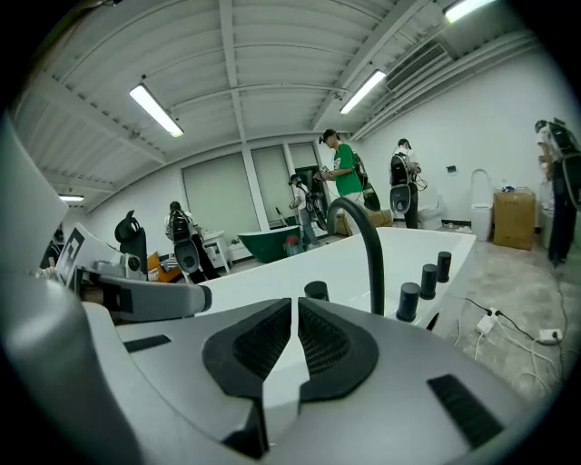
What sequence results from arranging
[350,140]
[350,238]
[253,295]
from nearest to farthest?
[253,295], [350,238], [350,140]

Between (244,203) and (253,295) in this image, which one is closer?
(253,295)

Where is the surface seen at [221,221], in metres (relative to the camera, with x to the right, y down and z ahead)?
(-1.723, -0.223, 3.086)

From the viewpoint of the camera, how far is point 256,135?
2770mm

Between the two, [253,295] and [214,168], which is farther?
[214,168]

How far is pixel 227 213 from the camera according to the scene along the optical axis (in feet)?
10.18

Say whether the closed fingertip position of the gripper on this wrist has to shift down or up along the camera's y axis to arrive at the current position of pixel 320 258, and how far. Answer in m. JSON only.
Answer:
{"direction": "down", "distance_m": 0.142}

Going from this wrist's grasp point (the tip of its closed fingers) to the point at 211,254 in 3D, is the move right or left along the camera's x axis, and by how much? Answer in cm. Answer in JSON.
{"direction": "left", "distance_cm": 154.0}

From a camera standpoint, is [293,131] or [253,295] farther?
[293,131]

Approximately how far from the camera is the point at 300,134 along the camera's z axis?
3.17m

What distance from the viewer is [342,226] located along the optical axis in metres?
3.04

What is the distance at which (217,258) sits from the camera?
2510 mm

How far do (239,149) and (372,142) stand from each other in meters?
3.57

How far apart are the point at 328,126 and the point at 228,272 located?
4226 millimetres

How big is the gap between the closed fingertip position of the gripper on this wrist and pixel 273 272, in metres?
0.79

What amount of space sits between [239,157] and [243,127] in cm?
72.8

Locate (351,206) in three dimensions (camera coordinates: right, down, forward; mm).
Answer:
(102, -41, 226)

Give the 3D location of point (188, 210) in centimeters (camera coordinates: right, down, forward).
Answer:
(-253.7, -48.7, 282.4)

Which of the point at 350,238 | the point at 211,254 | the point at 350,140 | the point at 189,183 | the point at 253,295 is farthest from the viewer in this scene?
the point at 350,140

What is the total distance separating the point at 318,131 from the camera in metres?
3.08

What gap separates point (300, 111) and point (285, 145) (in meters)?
0.92

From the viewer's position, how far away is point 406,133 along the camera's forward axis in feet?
6.98

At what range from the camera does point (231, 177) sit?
9.918 feet

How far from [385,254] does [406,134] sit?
3135 mm

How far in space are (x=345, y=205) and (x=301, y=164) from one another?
359.1 cm

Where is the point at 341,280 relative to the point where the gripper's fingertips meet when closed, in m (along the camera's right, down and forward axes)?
(0.366, 0.316, 0.843)

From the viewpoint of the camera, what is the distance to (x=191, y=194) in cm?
283.8
